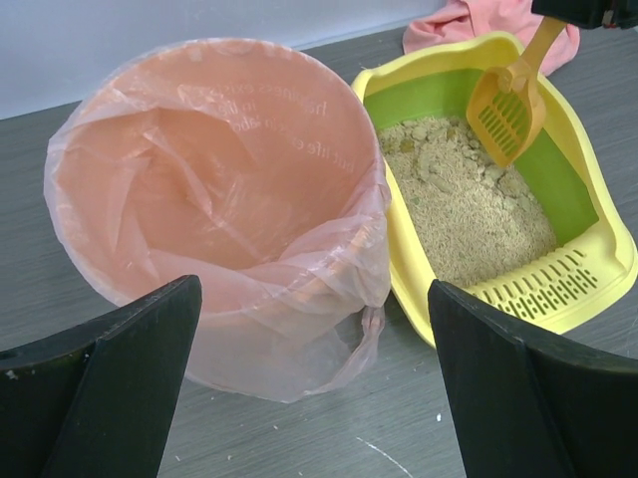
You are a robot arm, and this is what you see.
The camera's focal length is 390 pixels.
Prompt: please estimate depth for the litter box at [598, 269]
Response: ~16.2 inches

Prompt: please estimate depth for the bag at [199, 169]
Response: ~16.3 inches

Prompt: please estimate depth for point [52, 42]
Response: ~20.9 inches

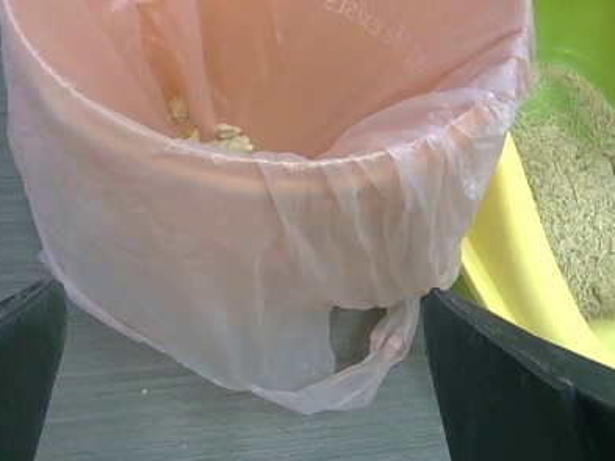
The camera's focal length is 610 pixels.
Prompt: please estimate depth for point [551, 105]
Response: ~22.7 inches

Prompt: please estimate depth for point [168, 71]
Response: ~15.8 inches

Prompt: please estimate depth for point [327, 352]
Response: ~15.0 inches

